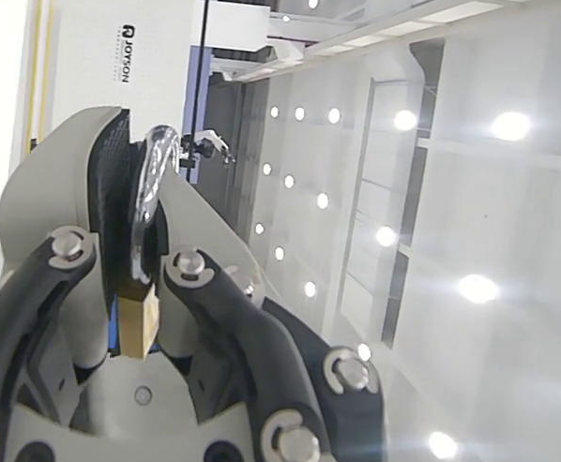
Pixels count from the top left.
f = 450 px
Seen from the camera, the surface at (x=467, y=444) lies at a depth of 4.55 meters.
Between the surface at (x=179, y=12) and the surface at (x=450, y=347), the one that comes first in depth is the surface at (x=179, y=12).
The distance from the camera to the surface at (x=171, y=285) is 0.09 meters.
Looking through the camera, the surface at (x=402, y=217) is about 5.06 meters away.
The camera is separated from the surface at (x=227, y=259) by 0.10 meters.
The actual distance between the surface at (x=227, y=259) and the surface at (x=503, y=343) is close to 4.56 meters.
